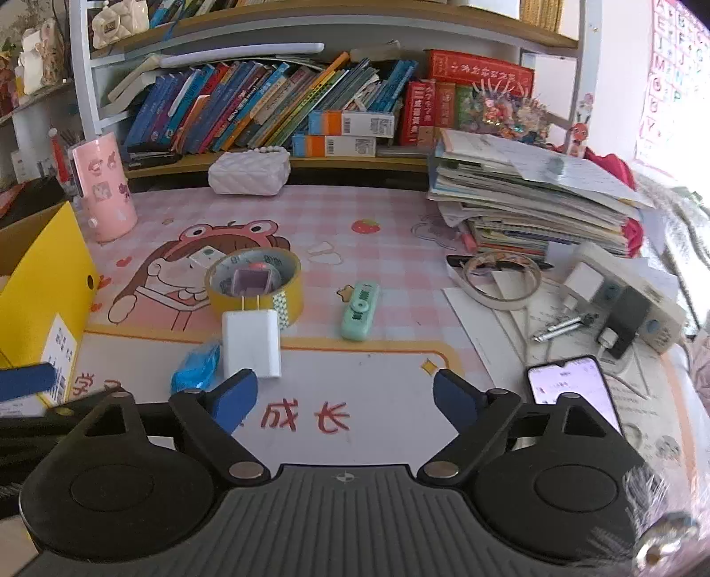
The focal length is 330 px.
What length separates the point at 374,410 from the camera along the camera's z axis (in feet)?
0.760

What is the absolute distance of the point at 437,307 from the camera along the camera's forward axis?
1.034 ft

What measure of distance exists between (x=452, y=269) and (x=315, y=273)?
149 millimetres

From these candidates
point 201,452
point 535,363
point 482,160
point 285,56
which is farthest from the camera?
point 285,56

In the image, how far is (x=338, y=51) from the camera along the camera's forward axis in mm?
522

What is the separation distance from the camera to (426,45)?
21.01 inches

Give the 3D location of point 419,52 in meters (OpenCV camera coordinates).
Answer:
(0.158, -0.500, 0.538)

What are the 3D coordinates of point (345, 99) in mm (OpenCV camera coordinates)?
(4, -352, 524)

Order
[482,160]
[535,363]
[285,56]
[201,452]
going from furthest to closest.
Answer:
[285,56]
[482,160]
[535,363]
[201,452]

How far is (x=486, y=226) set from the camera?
371 mm

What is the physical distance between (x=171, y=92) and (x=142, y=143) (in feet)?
0.430

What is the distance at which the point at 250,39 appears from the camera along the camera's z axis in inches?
19.35

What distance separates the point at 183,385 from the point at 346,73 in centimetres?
55.2

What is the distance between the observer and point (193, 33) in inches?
17.84

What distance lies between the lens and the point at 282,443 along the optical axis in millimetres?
210

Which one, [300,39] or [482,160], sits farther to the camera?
[300,39]

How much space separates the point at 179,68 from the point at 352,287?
58.7 cm

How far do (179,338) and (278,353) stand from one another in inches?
4.45

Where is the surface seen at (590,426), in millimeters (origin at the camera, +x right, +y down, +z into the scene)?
(66, 35, 64)

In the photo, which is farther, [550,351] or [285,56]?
[285,56]

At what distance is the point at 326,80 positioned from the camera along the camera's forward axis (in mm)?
503

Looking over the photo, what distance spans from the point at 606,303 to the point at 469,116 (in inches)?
15.32

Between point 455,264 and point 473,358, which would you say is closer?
point 473,358
